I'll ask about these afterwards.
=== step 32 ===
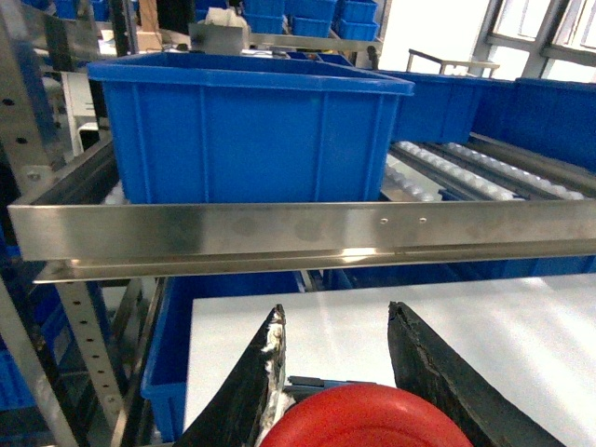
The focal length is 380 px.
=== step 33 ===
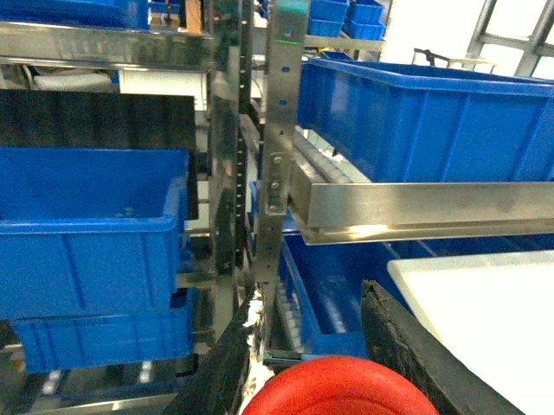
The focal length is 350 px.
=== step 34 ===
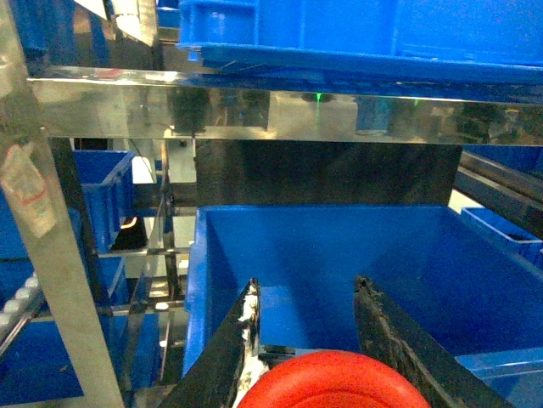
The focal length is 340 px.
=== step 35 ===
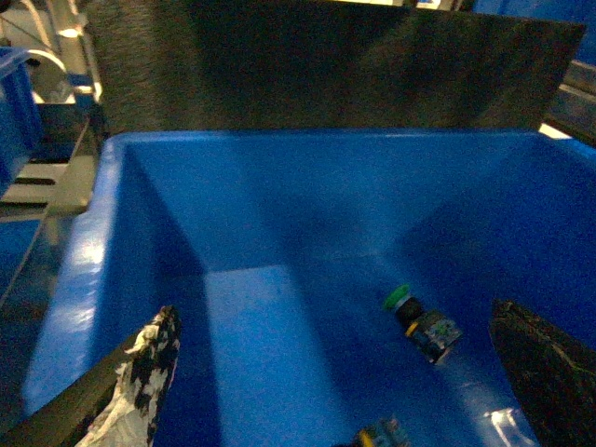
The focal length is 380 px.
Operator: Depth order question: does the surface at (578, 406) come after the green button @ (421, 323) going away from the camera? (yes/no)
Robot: no
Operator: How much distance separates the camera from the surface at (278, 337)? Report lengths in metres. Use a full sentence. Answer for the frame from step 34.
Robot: The camera's distance to the surface at (278, 337) comes out to 0.54 m.
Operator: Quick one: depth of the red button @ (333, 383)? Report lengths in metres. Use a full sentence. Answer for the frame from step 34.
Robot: The red button @ (333, 383) sits 0.06 m from the camera.
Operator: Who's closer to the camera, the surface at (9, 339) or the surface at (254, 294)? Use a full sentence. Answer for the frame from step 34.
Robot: Between the surface at (9, 339) and the surface at (254, 294), the one that comes first in depth is the surface at (254, 294).
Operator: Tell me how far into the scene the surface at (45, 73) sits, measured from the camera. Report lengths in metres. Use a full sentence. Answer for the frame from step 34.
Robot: The z-distance from the camera to the surface at (45, 73) is 0.20 m.
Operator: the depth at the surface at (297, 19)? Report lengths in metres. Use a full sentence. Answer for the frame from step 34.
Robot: Along the camera's viewing axis, the surface at (297, 19) is 0.20 m out.
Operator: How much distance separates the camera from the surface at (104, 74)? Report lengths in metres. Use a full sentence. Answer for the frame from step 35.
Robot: The surface at (104, 74) lies at roughly 0.29 m from the camera.
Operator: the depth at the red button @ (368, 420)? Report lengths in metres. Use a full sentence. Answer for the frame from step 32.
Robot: The z-distance from the camera to the red button @ (368, 420) is 0.06 m.
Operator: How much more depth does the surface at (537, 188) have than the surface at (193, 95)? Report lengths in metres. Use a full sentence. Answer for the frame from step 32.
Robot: With the surface at (193, 95) set to zero depth, the surface at (537, 188) sits at 0.37 m.
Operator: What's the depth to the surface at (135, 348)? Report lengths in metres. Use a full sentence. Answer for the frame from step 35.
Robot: The distance between the lens and the surface at (135, 348) is 0.08 m.
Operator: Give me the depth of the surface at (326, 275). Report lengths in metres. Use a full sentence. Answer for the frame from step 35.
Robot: Measured from the camera, the surface at (326, 275) is 0.44 m away.
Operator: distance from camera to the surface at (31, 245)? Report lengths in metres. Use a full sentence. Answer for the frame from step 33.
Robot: Along the camera's viewing axis, the surface at (31, 245) is 0.44 m out.
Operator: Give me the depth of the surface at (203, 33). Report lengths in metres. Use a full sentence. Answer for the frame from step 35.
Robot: The camera's distance to the surface at (203, 33) comes out to 0.29 m.
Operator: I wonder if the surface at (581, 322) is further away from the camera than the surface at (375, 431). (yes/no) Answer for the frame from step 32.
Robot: yes
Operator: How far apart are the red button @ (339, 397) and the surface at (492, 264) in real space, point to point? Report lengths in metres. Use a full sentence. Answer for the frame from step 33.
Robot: Measured in 3D, the distance from the red button @ (339, 397) to the surface at (492, 264) is 0.72 m.
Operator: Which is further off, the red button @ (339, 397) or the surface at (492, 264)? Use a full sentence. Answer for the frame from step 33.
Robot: In terms of distance to the camera, between the red button @ (339, 397) and the surface at (492, 264) the larger belongs to the surface at (492, 264).
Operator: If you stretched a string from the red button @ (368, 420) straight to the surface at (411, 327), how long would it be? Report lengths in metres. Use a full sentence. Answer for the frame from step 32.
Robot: A string stretched from the red button @ (368, 420) to the surface at (411, 327) would measure 0.03 m.
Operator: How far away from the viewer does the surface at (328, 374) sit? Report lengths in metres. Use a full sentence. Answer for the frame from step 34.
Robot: From where the picture was taken, the surface at (328, 374) is about 0.07 m away.
